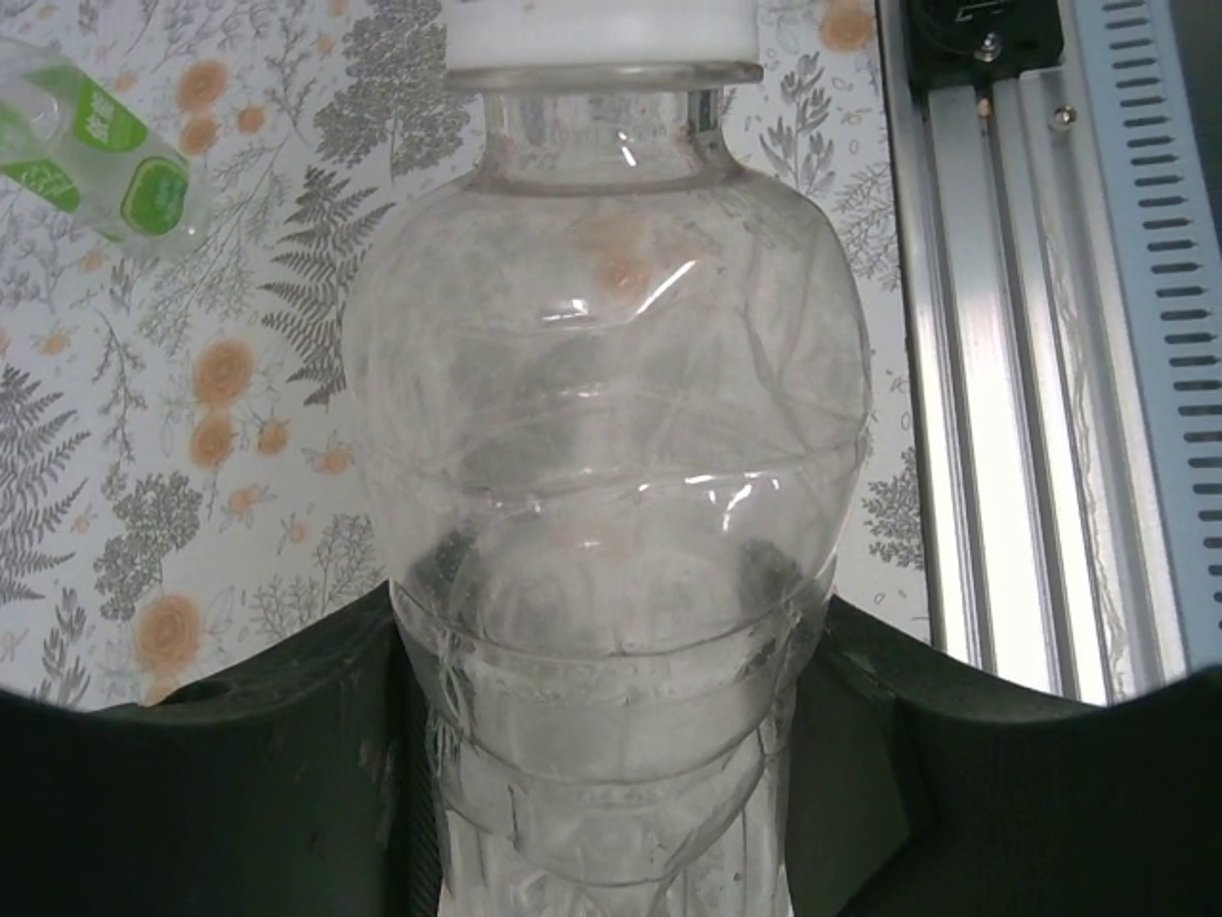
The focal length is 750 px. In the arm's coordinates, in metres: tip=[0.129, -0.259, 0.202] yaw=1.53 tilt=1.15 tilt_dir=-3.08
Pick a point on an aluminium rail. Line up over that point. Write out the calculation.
Aluminium rail: at (1012, 383)
Going straight down, the gripper lands at: (718, 615)
Offset right in the image: about 0.134 m
Offset up in the image: about 0.100 m
Image right, in the arm's axes = (cos(yaw), sin(yaw)) = (cos(1.53), sin(1.53)) = (0.041, 0.999)
Image up, in the arm's axes = (-sin(yaw), cos(yaw)) = (-0.999, 0.041)
Move = offset right * image right + offset up * image up = 0.134 * (0.041, 0.999) + 0.100 * (-0.999, 0.041) = (-0.094, 0.138) m
Goal = tip + move = (0.129, -0.259) + (-0.094, 0.138) = (0.035, -0.121) m
Length of the move = sqrt((-0.094)^2 + 0.138^2) = 0.167 m
Lined up before the move (within 0.02 m)? 0.167 >= 0.02, so no
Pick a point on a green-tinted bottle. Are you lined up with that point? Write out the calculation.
Green-tinted bottle: at (96, 144)
Going straight down, the gripper lands at: (718, 615)
Offset right in the image: about -0.302 m
Offset up in the image: about 0.238 m
Image right, in the arm's axes = (cos(yaw), sin(yaw)) = (cos(1.53), sin(1.53)) = (0.041, 0.999)
Image up, in the arm's axes = (-sin(yaw), cos(yaw)) = (-0.999, 0.041)
Move = offset right * image right + offset up * image up = -0.302 * (0.041, 0.999) + 0.238 * (-0.999, 0.041) = (-0.250, -0.292) m
Goal = tip + move = (0.129, -0.259) + (-0.250, -0.292) = (-0.121, -0.551) m
Length of the move = sqrt((-0.250)^2 + (-0.292)^2) = 0.384 m
Lined up (within 0.02 m)? 0.384 >= 0.02, so no
